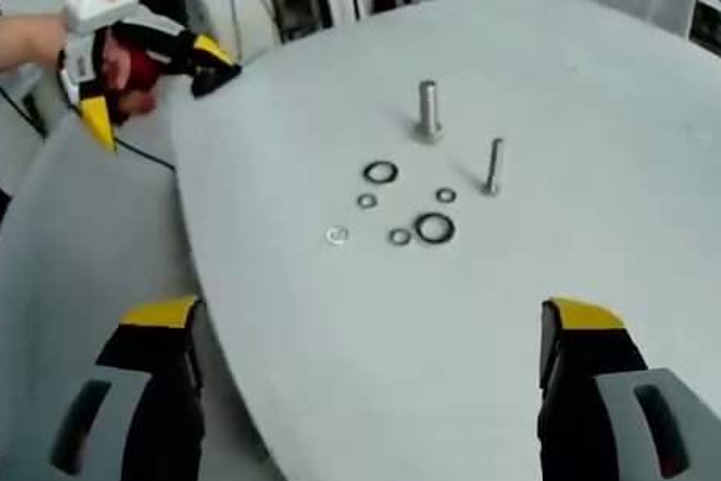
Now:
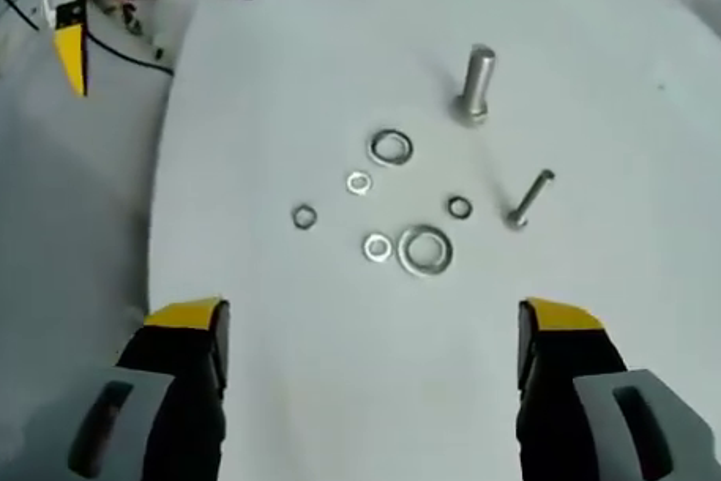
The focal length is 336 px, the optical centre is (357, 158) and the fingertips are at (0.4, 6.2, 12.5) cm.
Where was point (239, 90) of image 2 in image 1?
[241, 164]
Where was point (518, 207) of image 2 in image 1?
[487, 179]
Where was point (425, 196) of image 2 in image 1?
[418, 195]
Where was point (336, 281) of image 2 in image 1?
[377, 268]
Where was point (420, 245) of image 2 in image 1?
[428, 226]
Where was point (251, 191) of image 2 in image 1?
[284, 230]
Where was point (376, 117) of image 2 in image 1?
[360, 157]
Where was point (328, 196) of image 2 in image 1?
[347, 216]
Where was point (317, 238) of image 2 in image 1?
[350, 246]
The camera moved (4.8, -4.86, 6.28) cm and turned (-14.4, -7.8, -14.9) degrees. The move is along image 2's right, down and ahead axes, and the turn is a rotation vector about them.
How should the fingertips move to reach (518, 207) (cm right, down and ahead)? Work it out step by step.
In image 1: (487, 179)
Lens distortion: large, but it has little effect on this depth
With the camera's turn undone = (487, 179) rotated by (14.4, 7.8, 14.9) degrees = (544, 135)
Parallax in y = 135 − 207 = -72 px
Pixels from centre = 135 − 158 = -23 px
Depth = (focal length × move down − pixels from centre × move ahead) ÷ parallax = (336 × (-4.86) − (-23) × 6.28) ÷ (-72) = (-1632.96 − (-144.44)) ÷ (-72) = -1488.52 ÷ (-72) = 20.7 cm
Right of the camera ≈ 10.9 cm
Down from the camera ≈ 3.3 cm
Offset = (right, down, depth) − fingertips = (10.9, 3.3, 20.7) − (0.4, 6.2, 12.5) = (10.5, -2.9, 8.2) cm
Would the fingertips close on that exact spot? no
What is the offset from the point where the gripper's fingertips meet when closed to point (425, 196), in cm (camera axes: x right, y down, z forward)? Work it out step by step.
In image 1: (418, 195)
Lens distortion: small
With the camera's turn undone = (418, 195) rotated by (14.4, 7.8, 14.9) degrees = (465, 132)
Parallax in y = 132 − 196 = -64 px
Pixels from centre = 132 − 158 = -26 px
Depth = (focal length × move down − pixels from centre × move ahead) ÷ parallax = (336 × (-4.86) − (-26) × 6.28) ÷ (-64) = (-1632.96 − (-163.28)) ÷ (-64) = -1469.68 ÷ (-64) = 23.0 cm
Right of the camera = (x − centre x) × depth ÷ focal length = (425 − 357) × 23.0 ÷ 336 = 4.7 cm
Down from the camera = (y − centre y) × depth ÷ focal length = (196 − 158) × 23.0 ÷ 336 = 2.6 cm
Offset = (right, down, depth) − fingertips = (4.7, 2.6, 23.0) − (0.4, 6.2, 12.5) = (4.3, -3.6, 10.5) cm
Would the fingertips close on that exact spot? no
